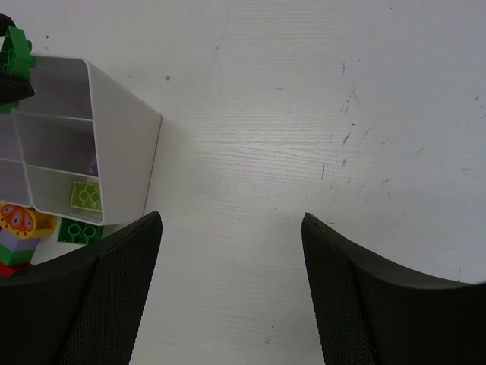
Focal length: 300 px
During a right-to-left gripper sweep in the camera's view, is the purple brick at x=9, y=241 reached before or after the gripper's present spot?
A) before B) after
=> B)
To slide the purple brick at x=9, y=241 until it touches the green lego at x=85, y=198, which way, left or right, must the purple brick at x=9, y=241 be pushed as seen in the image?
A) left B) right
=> B)
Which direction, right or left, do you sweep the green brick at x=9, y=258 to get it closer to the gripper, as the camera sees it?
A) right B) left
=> A)
